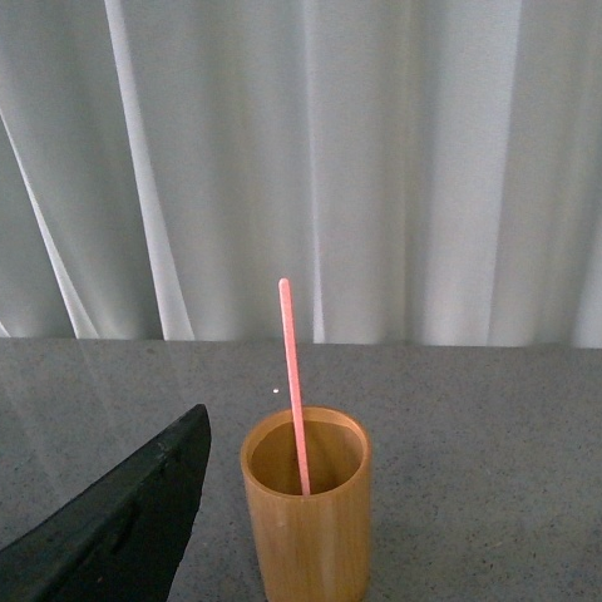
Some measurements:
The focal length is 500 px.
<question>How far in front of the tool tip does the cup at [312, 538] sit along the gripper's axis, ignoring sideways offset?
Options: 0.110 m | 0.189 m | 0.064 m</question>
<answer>0.110 m</answer>
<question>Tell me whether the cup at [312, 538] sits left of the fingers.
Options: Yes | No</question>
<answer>Yes</answer>
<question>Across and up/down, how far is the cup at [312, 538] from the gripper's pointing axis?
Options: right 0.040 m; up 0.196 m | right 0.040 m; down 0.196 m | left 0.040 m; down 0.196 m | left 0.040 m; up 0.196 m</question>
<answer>left 0.040 m; down 0.196 m</answer>
